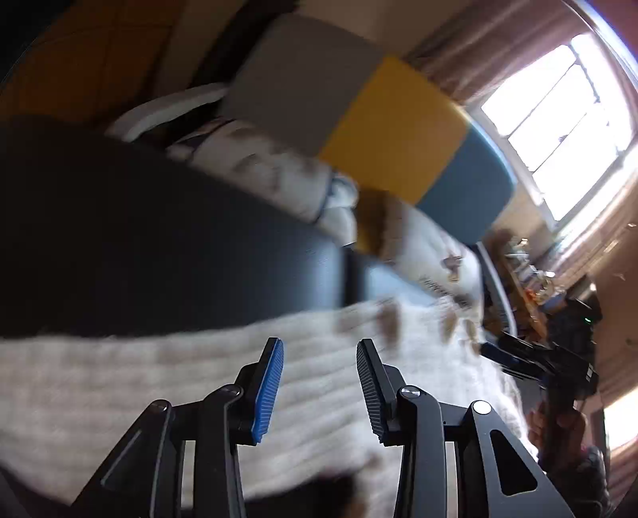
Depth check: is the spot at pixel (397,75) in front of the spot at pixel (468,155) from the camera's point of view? yes
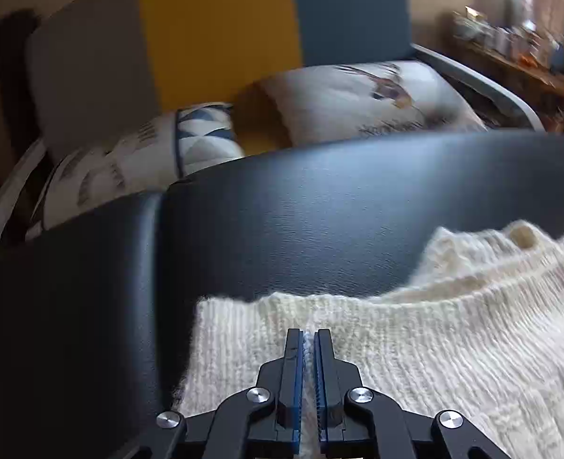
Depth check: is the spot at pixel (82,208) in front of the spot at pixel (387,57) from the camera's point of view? yes
